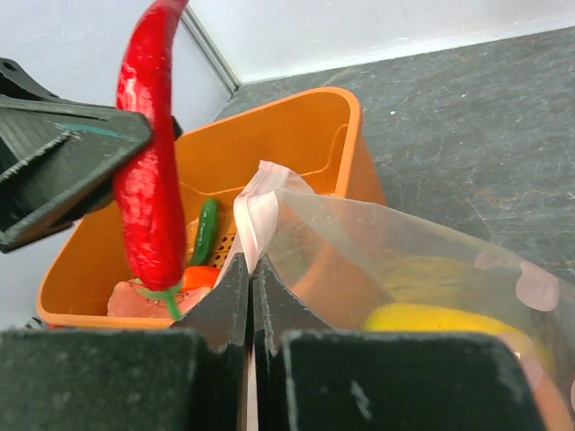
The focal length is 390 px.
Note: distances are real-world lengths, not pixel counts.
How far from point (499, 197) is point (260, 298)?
1.324 feet

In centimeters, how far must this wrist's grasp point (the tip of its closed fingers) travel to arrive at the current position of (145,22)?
12.0

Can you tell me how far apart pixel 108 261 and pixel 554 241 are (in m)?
0.508

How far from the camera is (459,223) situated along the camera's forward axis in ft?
1.413

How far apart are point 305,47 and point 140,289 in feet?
2.035

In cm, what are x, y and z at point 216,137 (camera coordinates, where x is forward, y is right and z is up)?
(50.0, -9.3, 10.1)

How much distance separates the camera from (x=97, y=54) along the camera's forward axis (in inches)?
30.04

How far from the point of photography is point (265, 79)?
92.8 cm

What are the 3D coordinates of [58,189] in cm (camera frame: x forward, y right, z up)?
(16.2, -10.0, 1.2)

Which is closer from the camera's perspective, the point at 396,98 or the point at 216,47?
the point at 396,98

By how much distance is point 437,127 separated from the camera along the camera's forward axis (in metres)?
0.540

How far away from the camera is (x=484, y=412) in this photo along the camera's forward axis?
0.031m

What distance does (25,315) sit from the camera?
72.9 cm

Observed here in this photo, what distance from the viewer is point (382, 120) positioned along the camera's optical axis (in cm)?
60.7

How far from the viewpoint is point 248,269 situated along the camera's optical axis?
124 millimetres

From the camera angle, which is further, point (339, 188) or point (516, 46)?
point (516, 46)

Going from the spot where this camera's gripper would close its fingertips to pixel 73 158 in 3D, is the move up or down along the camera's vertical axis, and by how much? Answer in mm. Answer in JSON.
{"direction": "up", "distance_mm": 42}

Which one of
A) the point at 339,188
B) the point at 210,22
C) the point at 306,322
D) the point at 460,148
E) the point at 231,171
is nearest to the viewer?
the point at 306,322

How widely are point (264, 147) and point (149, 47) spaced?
328 mm

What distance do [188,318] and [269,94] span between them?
82.6cm

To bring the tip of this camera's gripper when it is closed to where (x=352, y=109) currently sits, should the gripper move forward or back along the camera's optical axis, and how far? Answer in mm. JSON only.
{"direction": "forward", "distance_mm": 207}

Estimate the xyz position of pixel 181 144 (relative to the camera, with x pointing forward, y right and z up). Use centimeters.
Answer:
(52.5, -14.6, 9.8)

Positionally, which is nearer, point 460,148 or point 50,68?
point 460,148

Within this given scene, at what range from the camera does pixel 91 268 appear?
485 mm

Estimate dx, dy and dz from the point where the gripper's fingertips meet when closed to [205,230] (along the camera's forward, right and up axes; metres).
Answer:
(0.411, -0.107, -0.004)

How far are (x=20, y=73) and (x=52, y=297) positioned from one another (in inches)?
11.98

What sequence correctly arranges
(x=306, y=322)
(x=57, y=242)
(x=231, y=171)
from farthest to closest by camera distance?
(x=57, y=242)
(x=231, y=171)
(x=306, y=322)
